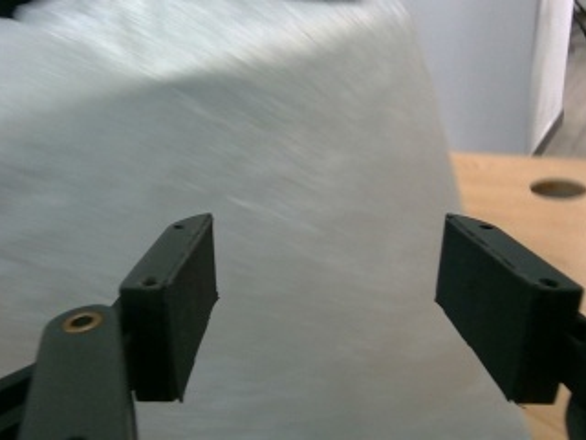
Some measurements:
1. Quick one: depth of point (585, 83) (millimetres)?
2688 millimetres
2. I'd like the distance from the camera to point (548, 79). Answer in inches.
70.0 inches
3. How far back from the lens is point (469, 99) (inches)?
67.3 inches
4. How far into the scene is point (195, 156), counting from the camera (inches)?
6.6 inches
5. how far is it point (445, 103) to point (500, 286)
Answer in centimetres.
188.3 centimetres
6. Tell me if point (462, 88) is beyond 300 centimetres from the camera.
no
